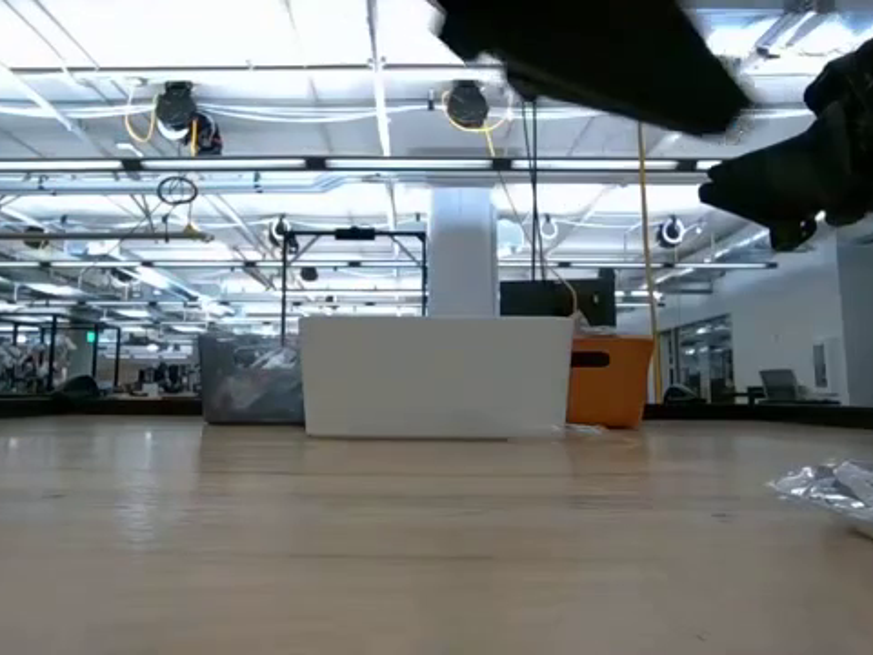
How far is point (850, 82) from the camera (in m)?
0.40
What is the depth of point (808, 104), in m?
0.44
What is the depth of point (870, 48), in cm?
38.5
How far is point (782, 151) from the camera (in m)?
0.39
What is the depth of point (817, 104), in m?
0.43
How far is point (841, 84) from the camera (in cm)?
40.5
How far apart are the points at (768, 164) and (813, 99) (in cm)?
10.0
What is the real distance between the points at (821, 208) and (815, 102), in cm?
8.0
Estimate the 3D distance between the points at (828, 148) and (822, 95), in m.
0.08
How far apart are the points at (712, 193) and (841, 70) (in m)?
0.11
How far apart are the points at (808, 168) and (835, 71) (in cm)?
8.3
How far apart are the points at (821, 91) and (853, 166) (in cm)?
10.4
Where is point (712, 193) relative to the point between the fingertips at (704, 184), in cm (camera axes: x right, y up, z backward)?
1.1, -0.4, -1.1
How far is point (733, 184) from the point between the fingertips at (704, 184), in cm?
2.3
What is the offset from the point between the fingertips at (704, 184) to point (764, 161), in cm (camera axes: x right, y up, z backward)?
2.4, 0.8, 3.1
